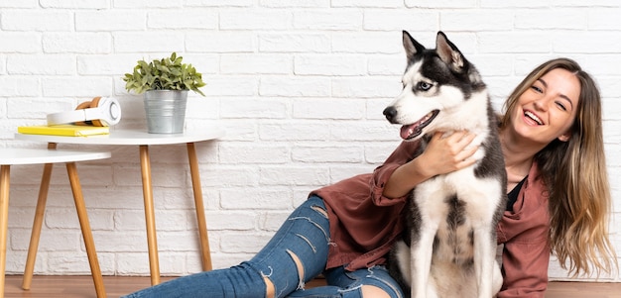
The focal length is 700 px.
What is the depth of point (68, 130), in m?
2.33
